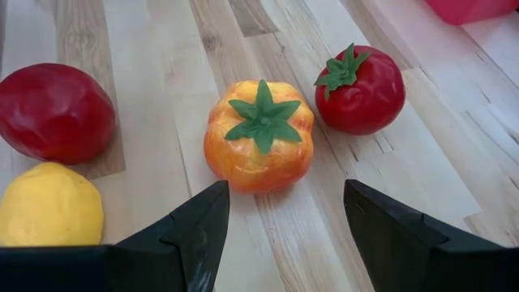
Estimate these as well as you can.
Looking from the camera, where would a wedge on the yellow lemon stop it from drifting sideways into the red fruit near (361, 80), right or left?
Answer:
right
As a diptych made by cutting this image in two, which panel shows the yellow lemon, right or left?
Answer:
left
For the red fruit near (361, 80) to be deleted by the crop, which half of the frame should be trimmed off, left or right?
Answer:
right
